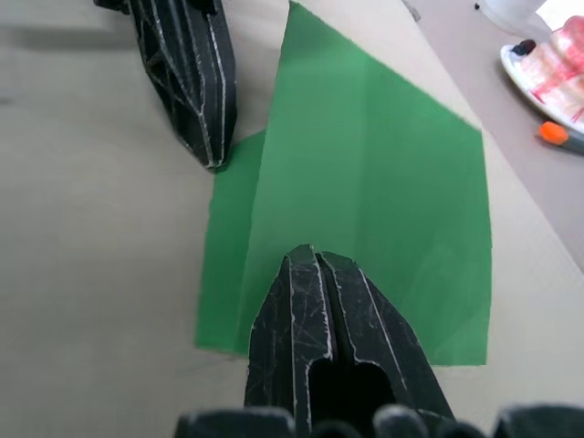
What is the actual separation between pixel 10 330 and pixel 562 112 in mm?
419

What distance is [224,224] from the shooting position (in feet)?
0.377

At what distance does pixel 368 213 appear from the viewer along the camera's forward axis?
117mm

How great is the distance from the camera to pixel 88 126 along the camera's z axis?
0.115 metres

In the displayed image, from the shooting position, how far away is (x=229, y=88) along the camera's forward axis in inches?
5.06

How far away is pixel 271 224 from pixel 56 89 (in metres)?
0.085

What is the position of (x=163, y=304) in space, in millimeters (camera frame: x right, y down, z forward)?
(-35, 24, 96)

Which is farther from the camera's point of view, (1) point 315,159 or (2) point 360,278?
(1) point 315,159

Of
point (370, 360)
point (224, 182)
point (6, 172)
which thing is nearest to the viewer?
point (370, 360)

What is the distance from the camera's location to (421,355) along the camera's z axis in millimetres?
61

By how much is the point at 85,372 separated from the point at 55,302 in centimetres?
1.9

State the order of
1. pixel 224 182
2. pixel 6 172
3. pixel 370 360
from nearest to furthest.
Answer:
pixel 370 360
pixel 6 172
pixel 224 182

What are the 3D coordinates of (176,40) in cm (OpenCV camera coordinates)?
(-3.9, -5.9, 11.8)

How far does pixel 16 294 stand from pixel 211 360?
0.049 m

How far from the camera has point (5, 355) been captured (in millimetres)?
77

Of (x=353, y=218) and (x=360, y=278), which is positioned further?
(x=353, y=218)

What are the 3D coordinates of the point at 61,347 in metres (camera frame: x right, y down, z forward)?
(-0.054, 0.031, 0.082)

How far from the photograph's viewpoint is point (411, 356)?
60 millimetres

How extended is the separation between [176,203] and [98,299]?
0.122 feet

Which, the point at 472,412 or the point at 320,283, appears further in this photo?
the point at 472,412

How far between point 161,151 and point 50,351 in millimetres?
69

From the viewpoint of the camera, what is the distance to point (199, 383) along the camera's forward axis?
0.089m

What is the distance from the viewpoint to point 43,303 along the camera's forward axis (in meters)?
0.085
